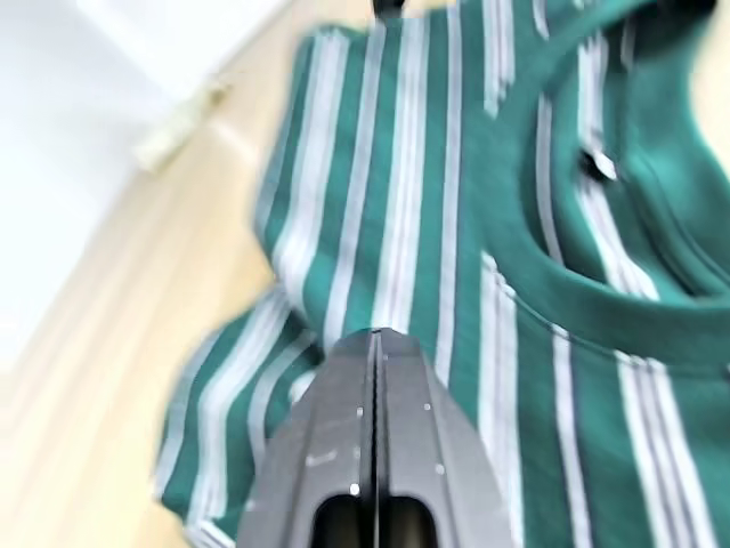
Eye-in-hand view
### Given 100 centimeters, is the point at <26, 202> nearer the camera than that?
yes

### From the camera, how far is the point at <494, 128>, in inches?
About 6.3 inches from the camera.

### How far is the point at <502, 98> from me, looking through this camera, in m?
Depth: 0.167 meters.

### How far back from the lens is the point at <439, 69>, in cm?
Looks like 19.4 centimeters.

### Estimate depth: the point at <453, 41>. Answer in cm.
About 19.6 centimeters from the camera.

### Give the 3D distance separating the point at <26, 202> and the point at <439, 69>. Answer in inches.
roughly 29.7 inches

